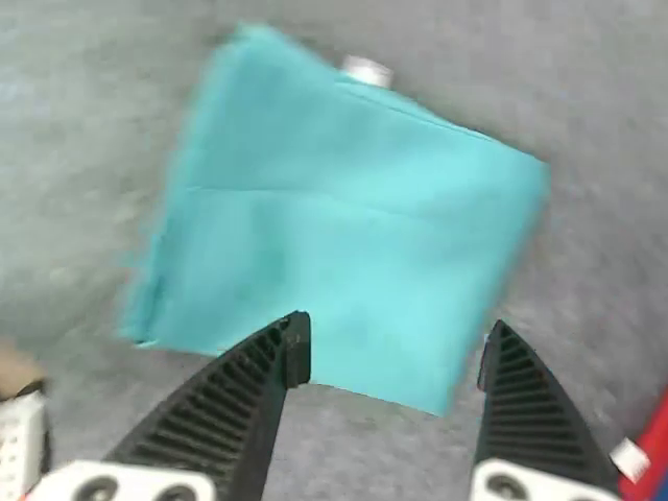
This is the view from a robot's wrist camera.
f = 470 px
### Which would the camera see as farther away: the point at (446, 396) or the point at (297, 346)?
the point at (446, 396)

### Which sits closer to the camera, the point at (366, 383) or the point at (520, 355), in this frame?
the point at (520, 355)

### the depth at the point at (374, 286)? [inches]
~9.7 inches

